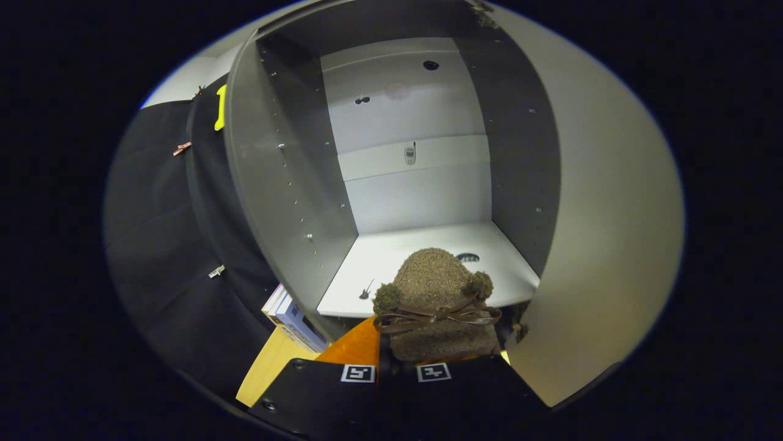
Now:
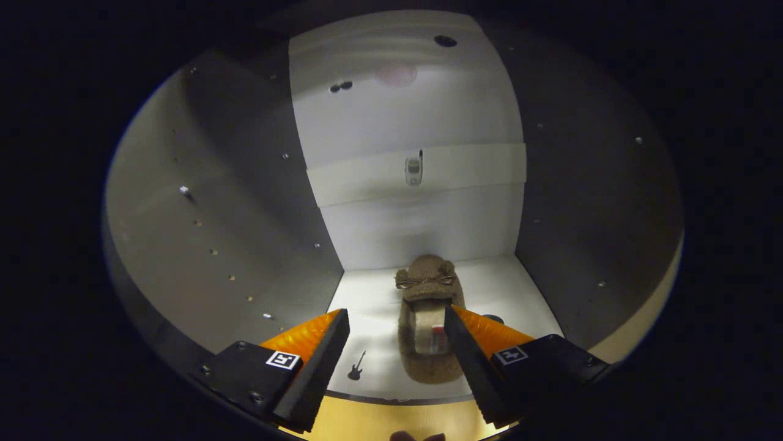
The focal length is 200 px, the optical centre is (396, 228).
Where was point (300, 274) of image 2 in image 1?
[332, 219]
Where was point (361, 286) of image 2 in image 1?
[372, 241]
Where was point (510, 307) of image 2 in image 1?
[486, 249]
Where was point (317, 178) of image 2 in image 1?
[344, 161]
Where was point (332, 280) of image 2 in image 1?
[351, 236]
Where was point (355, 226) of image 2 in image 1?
[369, 195]
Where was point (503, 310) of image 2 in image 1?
[480, 251]
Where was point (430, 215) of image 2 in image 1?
[423, 185]
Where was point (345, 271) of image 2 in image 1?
[359, 231]
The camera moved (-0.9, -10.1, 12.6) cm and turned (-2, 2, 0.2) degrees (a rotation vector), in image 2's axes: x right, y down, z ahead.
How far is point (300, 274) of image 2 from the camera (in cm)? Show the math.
In image 1: (332, 219)
Lens distortion: too large to triangulate
Depth by eye: about 23.6 cm
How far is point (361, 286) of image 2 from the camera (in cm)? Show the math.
In image 1: (372, 241)
Lens distortion: too large to triangulate
Depth by eye: about 34.3 cm
